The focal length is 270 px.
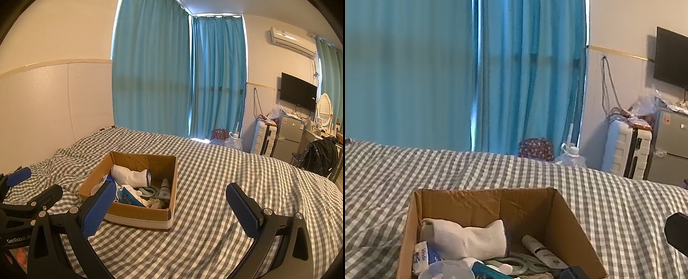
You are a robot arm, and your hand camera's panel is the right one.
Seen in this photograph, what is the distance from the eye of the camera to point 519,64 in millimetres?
2323

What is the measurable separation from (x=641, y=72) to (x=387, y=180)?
2.148 meters

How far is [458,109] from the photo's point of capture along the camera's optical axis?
2.027 m

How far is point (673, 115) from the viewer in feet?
5.757

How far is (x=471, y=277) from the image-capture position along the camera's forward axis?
25.3 cm

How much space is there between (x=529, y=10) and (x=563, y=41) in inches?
15.09

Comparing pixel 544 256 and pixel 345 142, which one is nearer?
pixel 544 256

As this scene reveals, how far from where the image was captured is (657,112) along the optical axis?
183.0 cm

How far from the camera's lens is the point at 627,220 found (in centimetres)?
51.8

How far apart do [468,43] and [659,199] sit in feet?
6.295

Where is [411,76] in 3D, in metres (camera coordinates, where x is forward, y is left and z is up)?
(1.286, 0.506, 0.330)

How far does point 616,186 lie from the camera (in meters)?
0.625

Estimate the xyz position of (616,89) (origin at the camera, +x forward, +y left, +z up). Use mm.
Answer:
(2158, -850, 427)

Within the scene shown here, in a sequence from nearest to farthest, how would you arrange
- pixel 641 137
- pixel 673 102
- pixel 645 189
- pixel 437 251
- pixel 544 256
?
pixel 437 251
pixel 544 256
pixel 645 189
pixel 641 137
pixel 673 102

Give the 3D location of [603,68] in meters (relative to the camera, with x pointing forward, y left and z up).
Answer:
(2.144, -0.736, 0.596)

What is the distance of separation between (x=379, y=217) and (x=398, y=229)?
0.064 m

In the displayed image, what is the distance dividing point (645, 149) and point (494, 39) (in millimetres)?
1474

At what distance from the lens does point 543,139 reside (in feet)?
7.820

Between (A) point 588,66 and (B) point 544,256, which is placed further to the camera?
(A) point 588,66

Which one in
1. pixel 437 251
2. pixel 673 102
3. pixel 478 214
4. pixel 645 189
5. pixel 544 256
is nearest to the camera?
pixel 437 251

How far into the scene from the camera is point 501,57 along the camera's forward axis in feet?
7.545

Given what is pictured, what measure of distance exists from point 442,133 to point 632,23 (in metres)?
1.789

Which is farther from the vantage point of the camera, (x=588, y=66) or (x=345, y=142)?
(x=588, y=66)
